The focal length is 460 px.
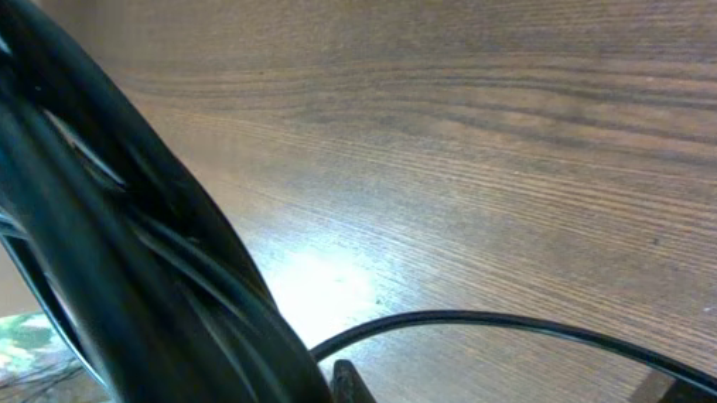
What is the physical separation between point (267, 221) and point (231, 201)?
2.02 inches

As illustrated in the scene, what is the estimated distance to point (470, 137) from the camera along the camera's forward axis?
0.242 meters

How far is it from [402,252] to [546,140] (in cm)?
10.2

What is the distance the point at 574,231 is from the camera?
212 millimetres

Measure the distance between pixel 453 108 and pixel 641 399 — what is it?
0.157 meters

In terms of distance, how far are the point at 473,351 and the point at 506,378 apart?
0.069 ft

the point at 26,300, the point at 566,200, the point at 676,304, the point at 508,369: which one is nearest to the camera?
the point at 676,304

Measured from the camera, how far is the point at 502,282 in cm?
23.6

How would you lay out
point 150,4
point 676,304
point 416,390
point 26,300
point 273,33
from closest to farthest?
point 676,304 → point 416,390 → point 273,33 → point 150,4 → point 26,300

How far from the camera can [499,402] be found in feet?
0.792

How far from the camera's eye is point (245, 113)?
1.199ft

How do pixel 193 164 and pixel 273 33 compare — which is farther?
pixel 193 164

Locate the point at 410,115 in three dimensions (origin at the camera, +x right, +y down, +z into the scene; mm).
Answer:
(29, -49, 265)

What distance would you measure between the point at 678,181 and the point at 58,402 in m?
2.707

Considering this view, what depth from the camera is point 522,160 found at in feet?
0.739

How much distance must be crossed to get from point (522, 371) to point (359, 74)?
0.190 meters

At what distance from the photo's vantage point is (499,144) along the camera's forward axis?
0.761 feet

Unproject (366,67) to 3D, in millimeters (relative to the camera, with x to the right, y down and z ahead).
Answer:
(5, -82, 282)

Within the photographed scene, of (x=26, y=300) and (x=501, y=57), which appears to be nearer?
(x=501, y=57)

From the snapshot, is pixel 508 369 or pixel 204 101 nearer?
pixel 508 369

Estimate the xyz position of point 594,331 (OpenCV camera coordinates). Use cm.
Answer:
(10.4, 5.8, 20.9)

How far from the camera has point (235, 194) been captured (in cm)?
38.3

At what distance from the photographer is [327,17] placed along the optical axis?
30.0 cm
